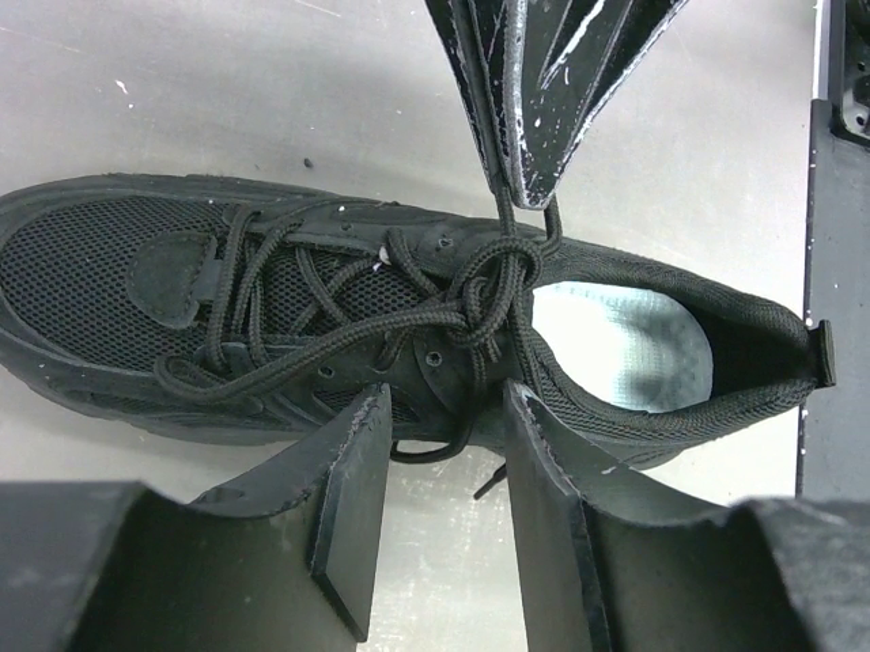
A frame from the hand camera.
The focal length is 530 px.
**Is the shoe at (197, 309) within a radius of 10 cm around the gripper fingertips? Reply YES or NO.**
YES

